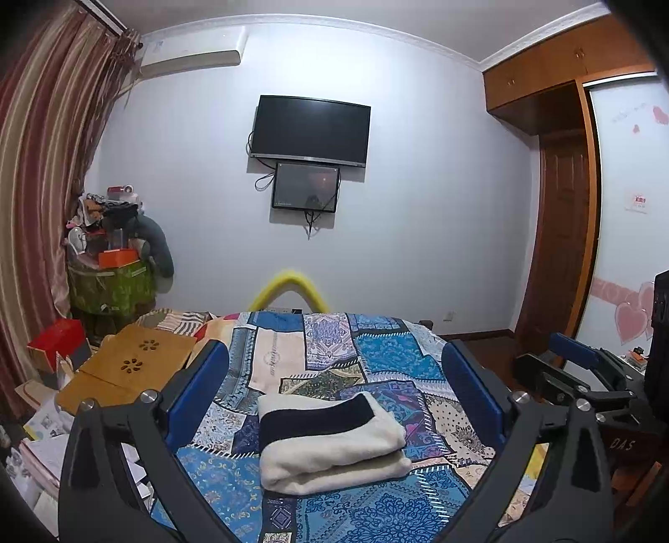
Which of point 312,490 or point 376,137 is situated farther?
point 376,137

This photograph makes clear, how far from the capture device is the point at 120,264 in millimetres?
1090

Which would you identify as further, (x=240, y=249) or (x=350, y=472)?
(x=240, y=249)

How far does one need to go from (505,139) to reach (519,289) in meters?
1.438

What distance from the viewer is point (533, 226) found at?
1894 mm

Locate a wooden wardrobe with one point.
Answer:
(565, 234)

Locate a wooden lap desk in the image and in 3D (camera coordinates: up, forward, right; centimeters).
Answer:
(134, 364), at (-29.0, 57.4, -62.1)

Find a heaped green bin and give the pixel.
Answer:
(113, 276)

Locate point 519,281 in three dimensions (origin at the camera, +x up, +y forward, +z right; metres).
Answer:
(-0.113, 2.047, 1.800)

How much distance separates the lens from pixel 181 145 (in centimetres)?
138.8

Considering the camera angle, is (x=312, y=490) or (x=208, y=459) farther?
(x=208, y=459)

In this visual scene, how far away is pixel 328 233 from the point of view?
5.489 ft

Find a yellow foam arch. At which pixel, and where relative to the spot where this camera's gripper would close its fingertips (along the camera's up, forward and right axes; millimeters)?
[289, 277], offset (-16, 1533, -299)

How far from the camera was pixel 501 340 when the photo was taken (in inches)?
80.44

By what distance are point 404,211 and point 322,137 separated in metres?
0.750

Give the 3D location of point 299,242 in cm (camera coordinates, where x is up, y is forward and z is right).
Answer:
(17.7, 165.6, -23.5)

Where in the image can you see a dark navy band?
(317, 420)

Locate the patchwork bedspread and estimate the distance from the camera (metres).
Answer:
[376, 355], 0.800 metres

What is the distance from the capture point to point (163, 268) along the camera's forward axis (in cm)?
146.1

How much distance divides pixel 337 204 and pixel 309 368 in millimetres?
1163

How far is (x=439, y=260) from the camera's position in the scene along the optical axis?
1.845 meters

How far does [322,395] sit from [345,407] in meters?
0.177

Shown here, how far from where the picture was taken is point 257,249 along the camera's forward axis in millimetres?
1624
